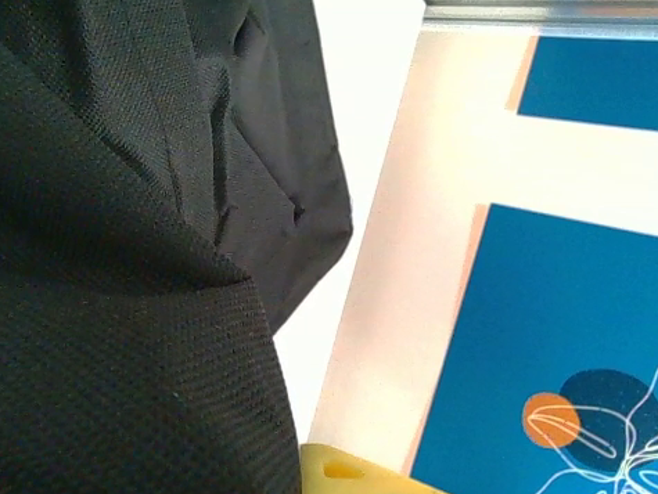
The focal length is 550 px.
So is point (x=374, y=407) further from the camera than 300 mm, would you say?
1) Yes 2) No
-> 1
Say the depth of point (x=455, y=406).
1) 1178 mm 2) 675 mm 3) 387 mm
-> 2
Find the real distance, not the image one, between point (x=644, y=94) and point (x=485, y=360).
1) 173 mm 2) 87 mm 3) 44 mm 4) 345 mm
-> 4
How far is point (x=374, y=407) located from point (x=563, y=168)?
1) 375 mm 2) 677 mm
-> 1
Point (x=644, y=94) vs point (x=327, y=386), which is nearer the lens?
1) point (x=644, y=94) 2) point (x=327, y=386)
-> 1
